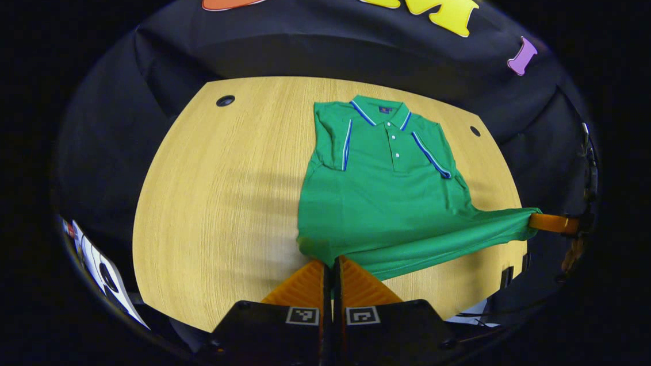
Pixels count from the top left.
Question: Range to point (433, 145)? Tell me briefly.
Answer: It's 40.1 centimetres away.

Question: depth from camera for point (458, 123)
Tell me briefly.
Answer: Estimated at 48.5 centimetres.

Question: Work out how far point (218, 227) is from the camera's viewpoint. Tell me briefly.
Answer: 26.2 centimetres from the camera.

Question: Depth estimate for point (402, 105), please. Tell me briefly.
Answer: Its depth is about 45.3 centimetres.

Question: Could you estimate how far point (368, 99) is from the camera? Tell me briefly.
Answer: Its depth is about 45.4 centimetres.

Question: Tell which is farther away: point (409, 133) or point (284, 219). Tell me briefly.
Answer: Point (409, 133) is deeper.

